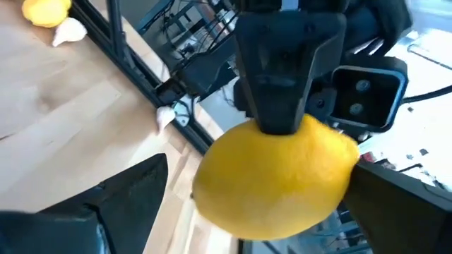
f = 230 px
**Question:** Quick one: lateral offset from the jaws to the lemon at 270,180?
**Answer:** Roughly 0.007 m right for the lemon at 270,180.

